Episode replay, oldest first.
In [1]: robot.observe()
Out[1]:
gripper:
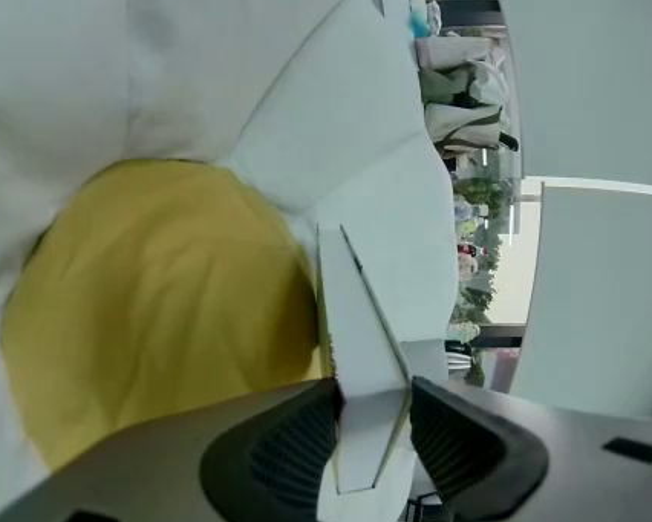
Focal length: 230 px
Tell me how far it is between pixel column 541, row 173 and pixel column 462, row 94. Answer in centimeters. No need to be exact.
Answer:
Approximately 48 cm.
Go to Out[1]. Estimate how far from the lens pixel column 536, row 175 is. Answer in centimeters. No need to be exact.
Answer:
Approximately 67 cm.
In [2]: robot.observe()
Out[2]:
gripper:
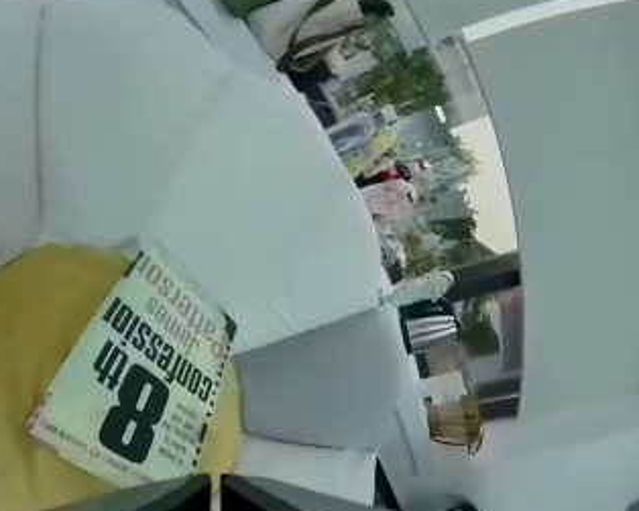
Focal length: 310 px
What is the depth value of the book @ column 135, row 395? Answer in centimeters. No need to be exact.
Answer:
Approximately 22 cm.
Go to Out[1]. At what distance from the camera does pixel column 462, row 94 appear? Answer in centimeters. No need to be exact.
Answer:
Approximately 57 cm.
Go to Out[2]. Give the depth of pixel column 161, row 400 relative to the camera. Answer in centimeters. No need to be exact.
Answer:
Approximately 25 cm.
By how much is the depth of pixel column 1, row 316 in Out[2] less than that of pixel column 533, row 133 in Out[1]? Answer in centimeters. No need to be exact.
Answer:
47 cm.
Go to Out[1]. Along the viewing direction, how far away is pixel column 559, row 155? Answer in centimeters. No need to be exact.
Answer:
Approximately 60 cm.
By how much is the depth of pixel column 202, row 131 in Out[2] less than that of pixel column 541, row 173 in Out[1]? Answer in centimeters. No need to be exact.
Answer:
26 cm.
